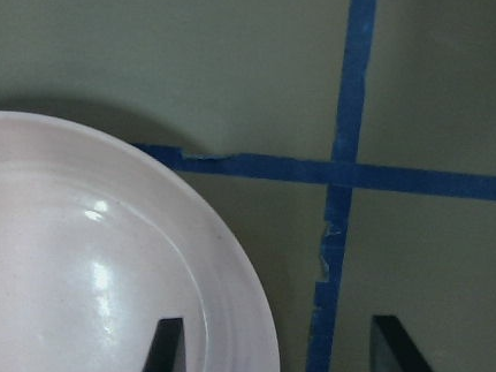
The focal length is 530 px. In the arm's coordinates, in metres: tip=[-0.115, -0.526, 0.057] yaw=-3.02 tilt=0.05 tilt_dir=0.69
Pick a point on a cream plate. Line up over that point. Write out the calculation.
Cream plate: pixel (31, 244)
Going straight down, the gripper lands at: (273, 271)
Gap right in the picture ≈ -0.101 m
Gap up in the picture ≈ 0.013 m
Picture right, in the arm's axes = (cos(yaw), sin(yaw)) = (cos(-3.02), sin(-3.02)) = (-0.993, -0.121)
Picture up, in the arm's axes = (-sin(yaw), cos(yaw)) = (0.121, -0.993)
Move = gap right * picture right + gap up * picture up = -0.101 * (-0.993, -0.121) + 0.013 * (0.121, -0.993) = (0.102, -0.001) m
New position = tip + move = (-0.115, -0.526) + (0.102, -0.001) = (-0.013, -0.527) m
Length of the move = sqrt(0.102^2 + (-0.001)^2) = 0.102 m
Lined up before the move (within 0.02 m)? 0.102 >= 0.02, so no
